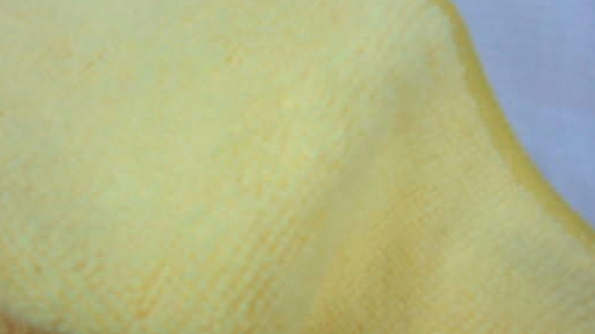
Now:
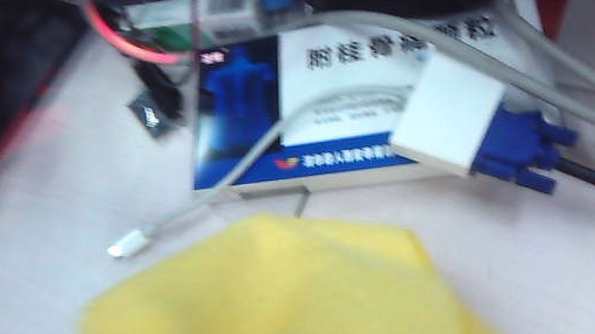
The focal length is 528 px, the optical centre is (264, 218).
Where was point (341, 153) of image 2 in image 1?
out of view
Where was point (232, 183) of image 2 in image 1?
out of view
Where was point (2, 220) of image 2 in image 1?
out of view
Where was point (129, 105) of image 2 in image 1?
out of view
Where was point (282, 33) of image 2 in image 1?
out of view
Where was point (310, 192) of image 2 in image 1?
out of view
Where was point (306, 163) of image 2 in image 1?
out of view
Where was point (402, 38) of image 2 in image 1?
out of view
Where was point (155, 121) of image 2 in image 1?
out of view
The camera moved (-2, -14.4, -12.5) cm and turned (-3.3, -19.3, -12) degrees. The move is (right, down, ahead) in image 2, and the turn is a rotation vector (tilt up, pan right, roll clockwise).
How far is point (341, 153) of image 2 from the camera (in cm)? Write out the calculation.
In image 1: out of view, so can't triangulate
Depth ≈ 28.2 cm
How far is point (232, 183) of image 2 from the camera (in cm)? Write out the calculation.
In image 1: out of view, so can't triangulate
Depth ≈ 29.5 cm
